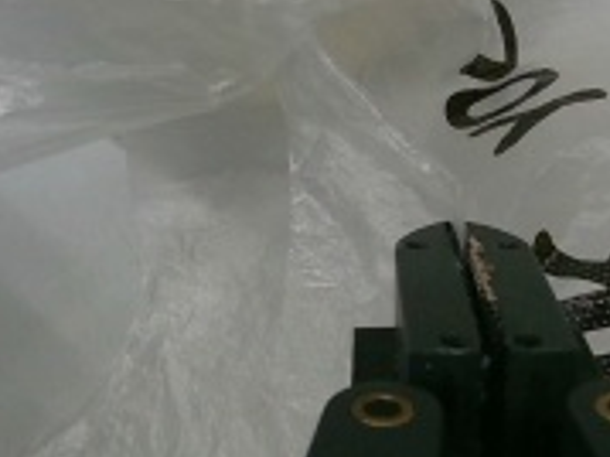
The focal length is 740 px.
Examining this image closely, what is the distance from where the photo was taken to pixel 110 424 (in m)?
0.168

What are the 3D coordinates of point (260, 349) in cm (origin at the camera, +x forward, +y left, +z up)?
(16.9, 0.9, -2.7)

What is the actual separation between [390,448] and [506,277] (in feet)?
0.103

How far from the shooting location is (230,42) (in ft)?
0.632

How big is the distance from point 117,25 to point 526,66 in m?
0.108

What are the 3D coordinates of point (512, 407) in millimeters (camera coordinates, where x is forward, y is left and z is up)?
(72, -21, -18)

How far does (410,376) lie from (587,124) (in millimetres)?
120

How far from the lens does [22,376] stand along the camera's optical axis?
0.187m

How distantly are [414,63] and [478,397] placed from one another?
13.5cm

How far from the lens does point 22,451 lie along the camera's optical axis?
17.5cm

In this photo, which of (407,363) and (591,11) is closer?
(407,363)

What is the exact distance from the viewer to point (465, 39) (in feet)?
0.640

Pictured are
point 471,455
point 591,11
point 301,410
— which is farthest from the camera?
point 591,11

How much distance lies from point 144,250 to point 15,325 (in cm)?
3.7

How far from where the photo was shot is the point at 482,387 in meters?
0.074

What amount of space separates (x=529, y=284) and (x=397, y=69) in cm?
12.0

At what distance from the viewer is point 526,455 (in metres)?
0.073

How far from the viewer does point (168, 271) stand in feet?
0.618

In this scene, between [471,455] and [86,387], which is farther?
[86,387]

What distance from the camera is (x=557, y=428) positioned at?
0.235ft

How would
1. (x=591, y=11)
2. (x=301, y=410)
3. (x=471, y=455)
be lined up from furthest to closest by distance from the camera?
(x=591, y=11), (x=301, y=410), (x=471, y=455)

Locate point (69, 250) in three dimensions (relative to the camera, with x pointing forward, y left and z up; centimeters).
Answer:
(20.5, 6.2, -0.6)

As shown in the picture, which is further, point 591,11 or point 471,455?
point 591,11
